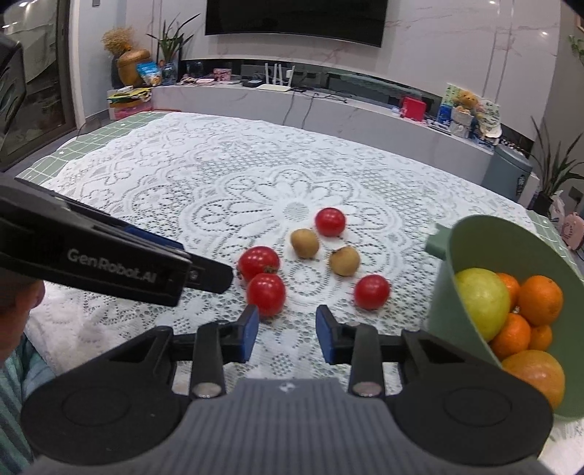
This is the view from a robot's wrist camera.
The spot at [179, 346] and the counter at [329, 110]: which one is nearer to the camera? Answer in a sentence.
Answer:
It looks like the spot at [179, 346] is nearer.
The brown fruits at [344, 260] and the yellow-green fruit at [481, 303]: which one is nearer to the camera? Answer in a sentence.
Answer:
It looks like the yellow-green fruit is nearer.
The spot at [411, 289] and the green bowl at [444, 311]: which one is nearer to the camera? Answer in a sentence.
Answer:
It looks like the green bowl at [444, 311] is nearer.
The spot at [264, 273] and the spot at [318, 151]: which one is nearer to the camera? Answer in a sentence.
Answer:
It looks like the spot at [264, 273] is nearer.
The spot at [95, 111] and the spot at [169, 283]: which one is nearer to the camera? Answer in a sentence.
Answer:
It looks like the spot at [169, 283] is nearer.
